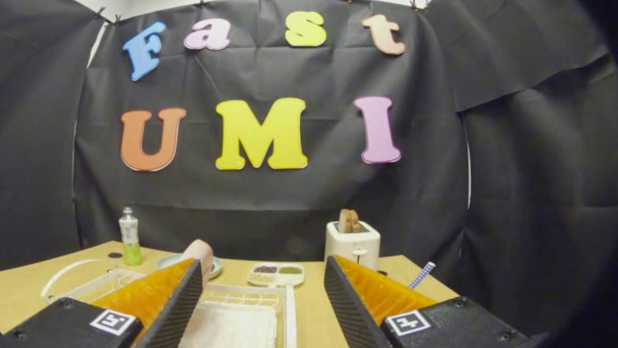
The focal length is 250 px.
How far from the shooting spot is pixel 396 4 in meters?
1.01

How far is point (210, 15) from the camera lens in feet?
3.05

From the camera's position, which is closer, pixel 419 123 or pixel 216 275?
pixel 216 275

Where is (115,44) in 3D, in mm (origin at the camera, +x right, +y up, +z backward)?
(-989, 792, -835)

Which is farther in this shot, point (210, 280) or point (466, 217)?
point (466, 217)

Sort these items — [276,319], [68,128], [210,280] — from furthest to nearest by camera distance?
1. [68,128]
2. [210,280]
3. [276,319]

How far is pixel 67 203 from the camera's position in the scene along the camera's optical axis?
2.267ft

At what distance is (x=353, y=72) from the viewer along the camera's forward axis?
0.97 meters

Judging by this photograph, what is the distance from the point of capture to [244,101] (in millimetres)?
918

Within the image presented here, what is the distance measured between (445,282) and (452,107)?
2.941 feet

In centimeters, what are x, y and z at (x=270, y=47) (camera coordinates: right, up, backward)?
(-14.8, 62.9, -94.7)

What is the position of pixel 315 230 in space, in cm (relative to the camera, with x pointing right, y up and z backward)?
(2.7, -23.7, -89.9)

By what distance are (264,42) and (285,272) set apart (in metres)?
1.03

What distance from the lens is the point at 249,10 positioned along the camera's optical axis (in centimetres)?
95.0

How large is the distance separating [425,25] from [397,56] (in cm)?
34.1

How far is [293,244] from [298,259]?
2.73 inches

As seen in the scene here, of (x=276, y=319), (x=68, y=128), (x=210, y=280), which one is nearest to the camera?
(x=276, y=319)

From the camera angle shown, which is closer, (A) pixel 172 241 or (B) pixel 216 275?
(B) pixel 216 275

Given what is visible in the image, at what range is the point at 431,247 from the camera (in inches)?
36.66

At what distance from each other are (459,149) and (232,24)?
1218mm

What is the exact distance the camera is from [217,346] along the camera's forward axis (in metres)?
0.28

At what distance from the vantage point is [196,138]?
0.88 metres

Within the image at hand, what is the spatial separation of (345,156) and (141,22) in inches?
52.66
